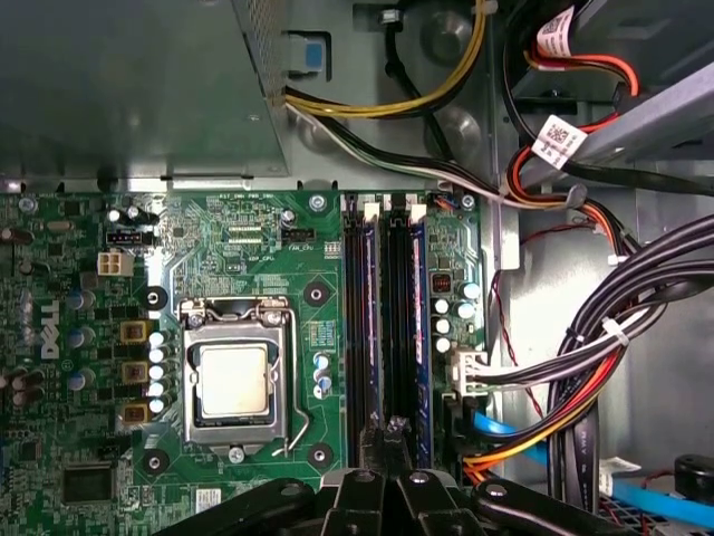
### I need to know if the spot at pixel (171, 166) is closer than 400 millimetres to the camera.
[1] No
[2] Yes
2

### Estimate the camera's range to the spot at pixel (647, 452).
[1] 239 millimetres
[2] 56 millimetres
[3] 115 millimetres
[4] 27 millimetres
1

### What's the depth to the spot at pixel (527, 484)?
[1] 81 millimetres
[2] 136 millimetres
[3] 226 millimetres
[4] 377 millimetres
3

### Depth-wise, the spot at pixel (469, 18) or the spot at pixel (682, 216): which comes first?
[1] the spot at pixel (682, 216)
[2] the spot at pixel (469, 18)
1

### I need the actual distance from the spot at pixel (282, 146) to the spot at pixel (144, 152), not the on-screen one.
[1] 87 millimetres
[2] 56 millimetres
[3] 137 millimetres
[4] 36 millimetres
2

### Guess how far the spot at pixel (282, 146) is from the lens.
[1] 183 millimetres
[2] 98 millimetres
1

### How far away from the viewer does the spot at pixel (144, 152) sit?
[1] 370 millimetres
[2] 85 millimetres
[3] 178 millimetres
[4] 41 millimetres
3

